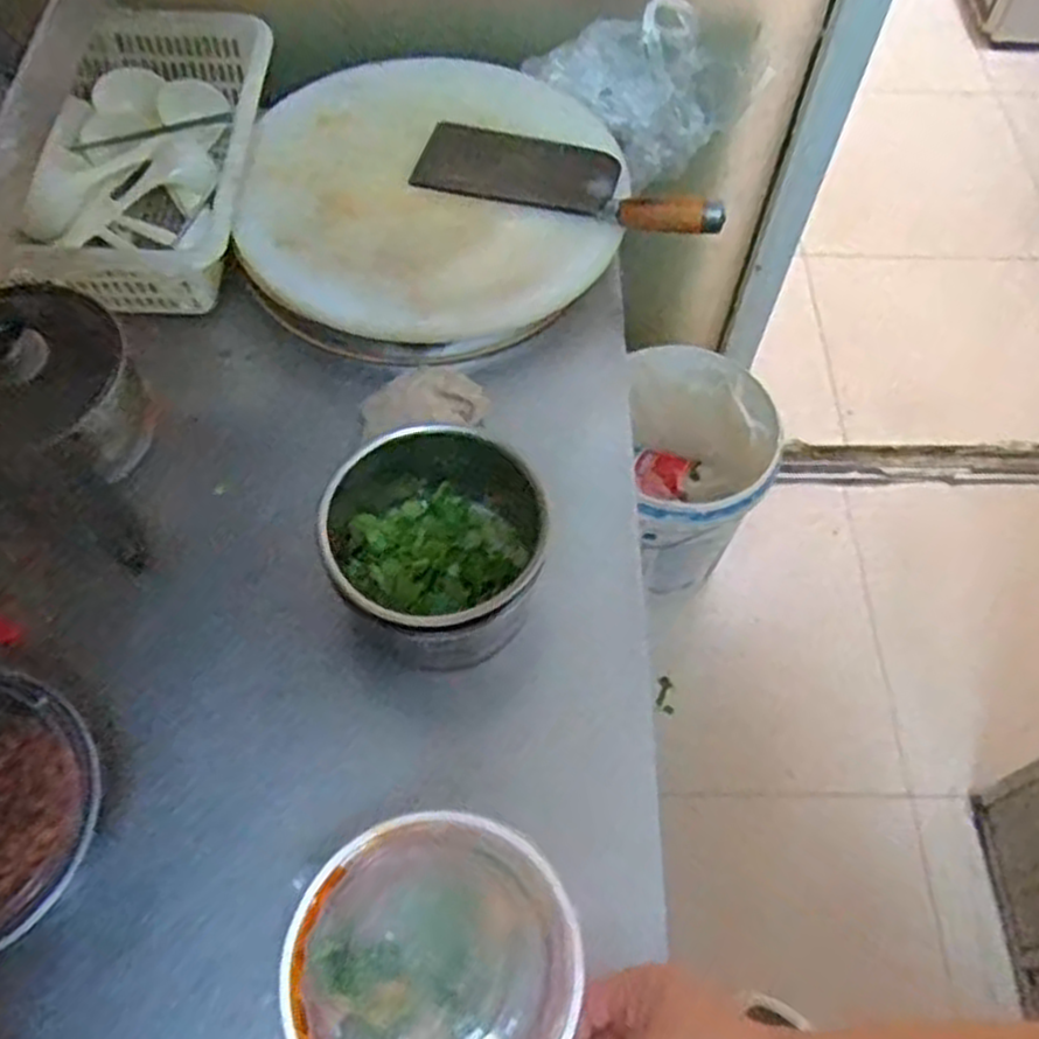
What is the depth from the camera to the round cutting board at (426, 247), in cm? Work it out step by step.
Edge pixels: (232, 229), (622, 229)
Physical span parallel to the image plane ≈ 37.4 cm
Span in the image = 622 - 232 = 390 px
Focal length ≈ 910 px
Distance from the camera = focal length * physical span / span in the image = 910 * 37.4 / 390 = 87.3 cm
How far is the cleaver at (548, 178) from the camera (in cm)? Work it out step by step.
Edge pixels: (422, 151), (724, 212)
Physical span parallel to the image plane ≈ 29.2 cm
Span in the image = sqrt((724 - 422)^2 + (212 - 151)^2) = 308 px
Distance from the camera = focal length * physical span / span in the image = 910 * 29.2 / 308 = 86.3 cm
